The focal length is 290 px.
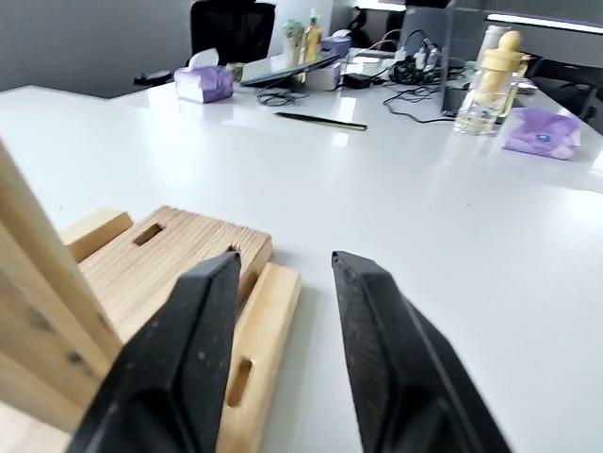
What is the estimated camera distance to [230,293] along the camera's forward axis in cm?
8.8

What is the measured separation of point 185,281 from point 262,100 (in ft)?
2.666

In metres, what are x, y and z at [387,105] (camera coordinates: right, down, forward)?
(0.270, -0.389, 0.811)

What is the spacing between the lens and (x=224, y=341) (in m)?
0.080

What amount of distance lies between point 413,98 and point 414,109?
14.4 cm

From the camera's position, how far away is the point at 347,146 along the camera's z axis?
0.555m

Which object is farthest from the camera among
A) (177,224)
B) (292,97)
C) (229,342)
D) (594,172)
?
(292,97)

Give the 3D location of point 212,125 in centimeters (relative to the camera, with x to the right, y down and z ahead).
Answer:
(-17.1, -25.2, 61.5)

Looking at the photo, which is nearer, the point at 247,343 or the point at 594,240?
the point at 247,343

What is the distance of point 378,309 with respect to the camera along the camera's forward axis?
65mm

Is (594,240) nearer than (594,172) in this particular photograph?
Yes

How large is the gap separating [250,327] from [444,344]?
15.4 cm

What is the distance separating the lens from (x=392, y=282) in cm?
7.2

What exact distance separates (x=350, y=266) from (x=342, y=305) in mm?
14

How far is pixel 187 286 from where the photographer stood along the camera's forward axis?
72 mm

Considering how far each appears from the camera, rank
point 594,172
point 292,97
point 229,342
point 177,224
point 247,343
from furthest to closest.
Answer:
point 292,97, point 594,172, point 177,224, point 247,343, point 229,342

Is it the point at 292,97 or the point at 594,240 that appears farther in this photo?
the point at 292,97

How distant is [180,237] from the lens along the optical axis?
0.896 feet

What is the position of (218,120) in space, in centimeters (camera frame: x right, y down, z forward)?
(-16.6, -27.3, 64.0)

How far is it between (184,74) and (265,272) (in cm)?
69.5

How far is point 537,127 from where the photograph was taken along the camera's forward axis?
0.556m

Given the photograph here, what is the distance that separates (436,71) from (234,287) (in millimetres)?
1300

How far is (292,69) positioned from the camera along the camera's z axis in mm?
820
